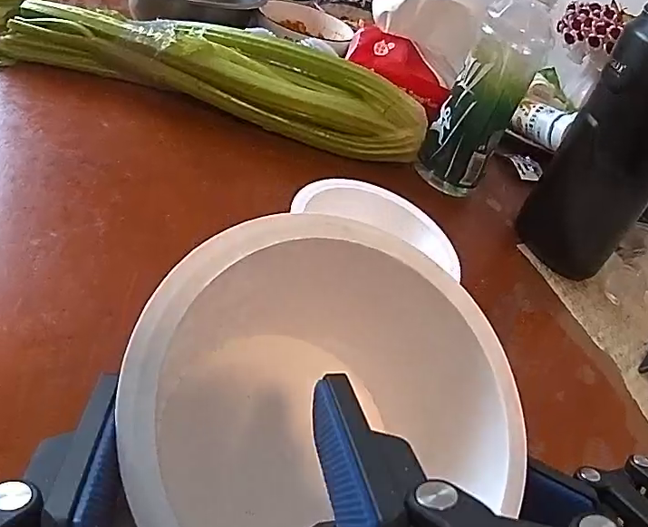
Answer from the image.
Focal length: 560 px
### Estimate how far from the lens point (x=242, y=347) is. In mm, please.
Around 158 mm

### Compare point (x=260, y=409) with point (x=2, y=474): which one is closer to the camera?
Point (x=260, y=409)

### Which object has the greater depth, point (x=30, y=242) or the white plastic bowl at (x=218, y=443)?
Point (x=30, y=242)

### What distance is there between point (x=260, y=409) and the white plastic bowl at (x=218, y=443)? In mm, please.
Around 17 mm

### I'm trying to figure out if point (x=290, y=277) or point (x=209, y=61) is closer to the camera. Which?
Point (x=290, y=277)

